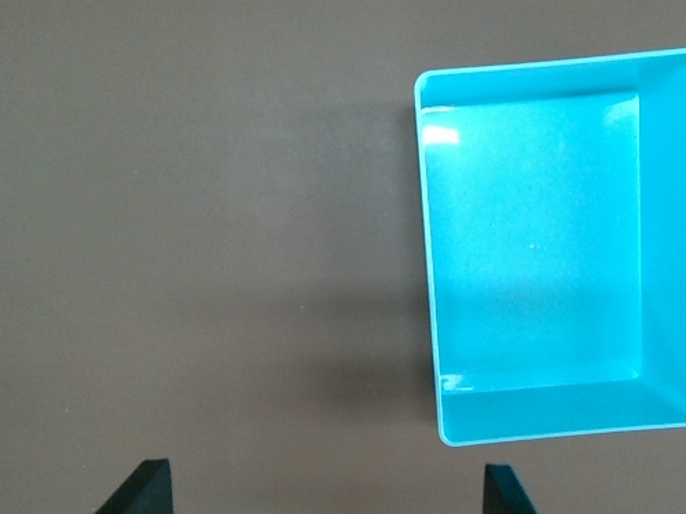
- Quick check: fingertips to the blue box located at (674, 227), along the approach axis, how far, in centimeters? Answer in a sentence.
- Along the tool axis, the blue box located at (674, 227) sits beyond the tool tip by 33.0 centimeters.
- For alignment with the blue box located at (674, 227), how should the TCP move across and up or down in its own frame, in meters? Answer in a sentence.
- To line the gripper up with the blue box located at (674, 227) in its own frame, it should move 0.296 meters right and 0.074 meters up.
